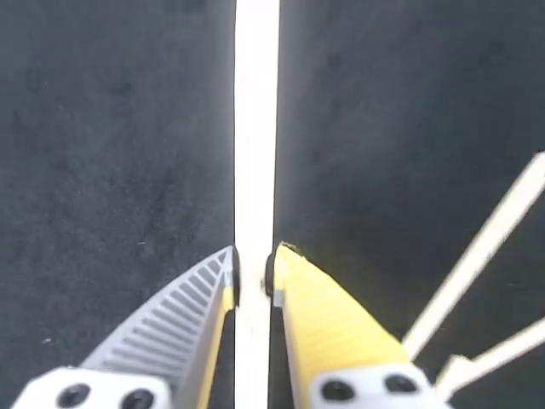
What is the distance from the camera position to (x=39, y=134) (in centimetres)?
15.6

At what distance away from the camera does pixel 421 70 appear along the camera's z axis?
164 millimetres

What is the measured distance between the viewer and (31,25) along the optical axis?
14.8cm

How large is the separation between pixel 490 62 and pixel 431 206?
6.6 centimetres

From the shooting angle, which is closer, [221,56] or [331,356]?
[331,356]

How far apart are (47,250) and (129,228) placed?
35mm

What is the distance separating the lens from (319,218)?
0.555ft

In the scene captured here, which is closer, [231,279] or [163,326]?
[163,326]

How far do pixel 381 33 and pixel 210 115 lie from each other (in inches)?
3.04

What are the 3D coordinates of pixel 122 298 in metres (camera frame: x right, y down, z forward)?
(-0.061, 0.043, 0.169)

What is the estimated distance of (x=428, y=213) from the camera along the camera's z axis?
0.17 m

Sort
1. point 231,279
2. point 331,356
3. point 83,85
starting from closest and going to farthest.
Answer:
point 331,356, point 231,279, point 83,85

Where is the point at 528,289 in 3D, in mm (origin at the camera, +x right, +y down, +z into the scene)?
(129, 43, 188)

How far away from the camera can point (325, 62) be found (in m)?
0.16

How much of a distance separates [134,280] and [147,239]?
20 millimetres

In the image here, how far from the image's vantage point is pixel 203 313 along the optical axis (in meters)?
0.10

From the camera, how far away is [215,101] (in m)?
0.16

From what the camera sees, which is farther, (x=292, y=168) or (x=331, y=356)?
(x=292, y=168)

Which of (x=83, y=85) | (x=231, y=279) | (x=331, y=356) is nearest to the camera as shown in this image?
(x=331, y=356)

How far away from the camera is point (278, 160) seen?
16.3 centimetres

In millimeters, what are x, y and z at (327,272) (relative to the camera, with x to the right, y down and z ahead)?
(29, 32, 173)

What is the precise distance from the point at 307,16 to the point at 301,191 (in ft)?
0.23

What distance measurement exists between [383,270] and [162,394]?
12.7 cm
